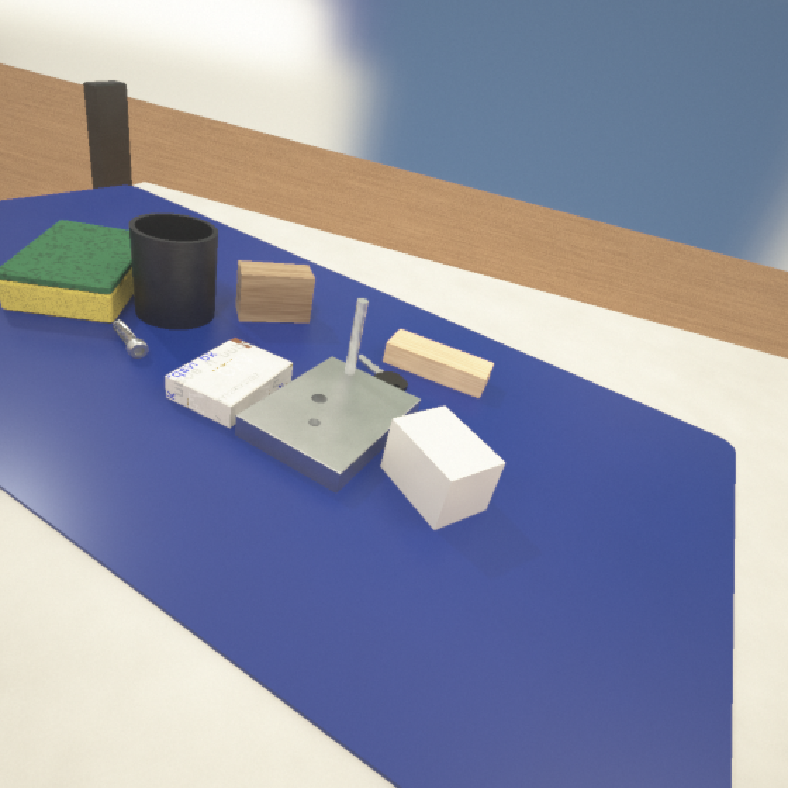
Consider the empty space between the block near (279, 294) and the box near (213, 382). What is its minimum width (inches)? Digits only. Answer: 2.1
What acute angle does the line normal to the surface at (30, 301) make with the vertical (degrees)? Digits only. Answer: 90
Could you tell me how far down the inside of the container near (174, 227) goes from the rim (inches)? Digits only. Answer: 2.5
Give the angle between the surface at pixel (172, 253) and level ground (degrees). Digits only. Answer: 89
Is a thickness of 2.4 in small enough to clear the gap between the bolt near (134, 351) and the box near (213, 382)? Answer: No
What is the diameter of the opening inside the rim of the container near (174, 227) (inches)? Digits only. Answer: 2.0
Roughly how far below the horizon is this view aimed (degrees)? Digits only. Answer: 33
